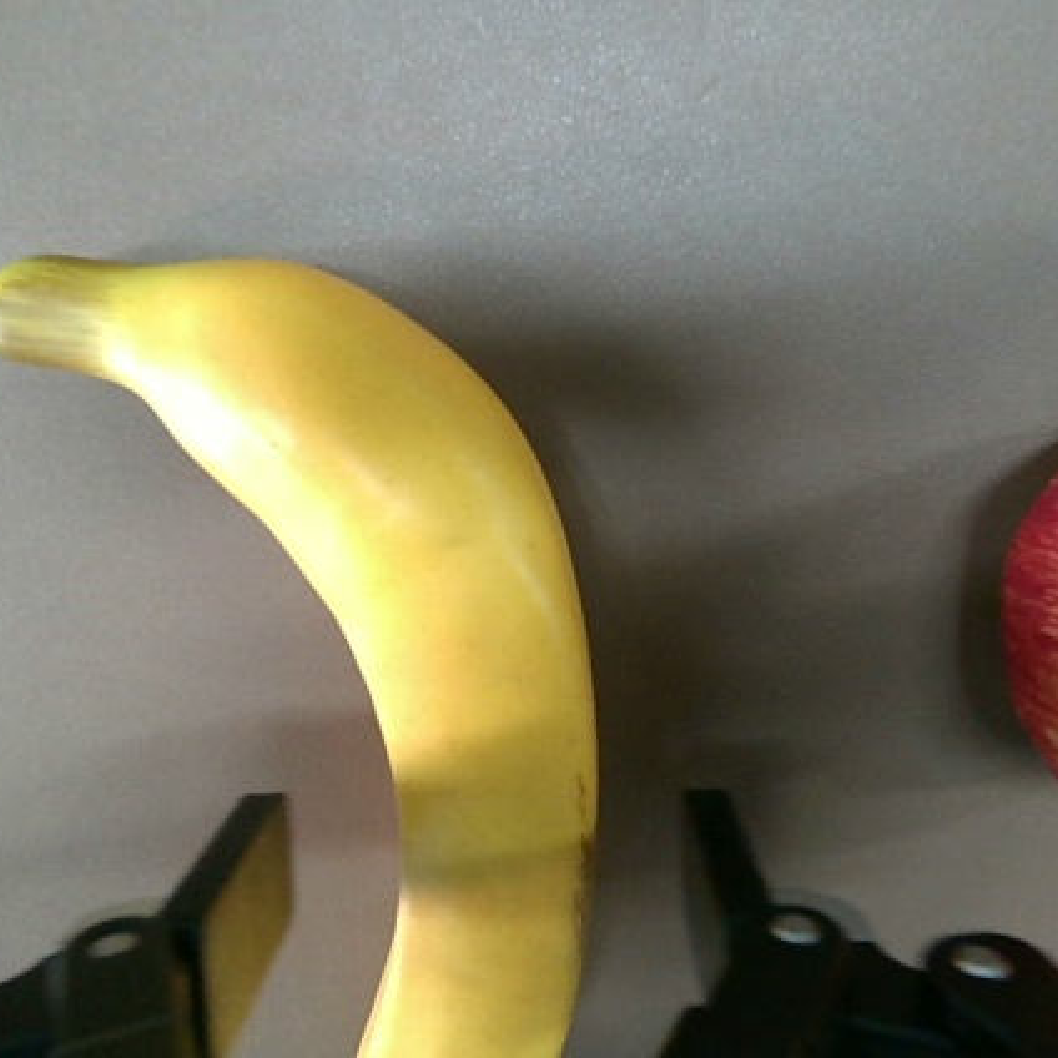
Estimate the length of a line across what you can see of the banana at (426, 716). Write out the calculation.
Real span ≈ 13.0 cm
Edge pixels: (186, 262), (576, 1001)
Apparent span = √((576 − 186)² + (1001 − 262)²) = 836 px
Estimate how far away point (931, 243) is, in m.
0.15
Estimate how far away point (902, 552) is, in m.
0.17
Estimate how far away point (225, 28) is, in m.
0.15
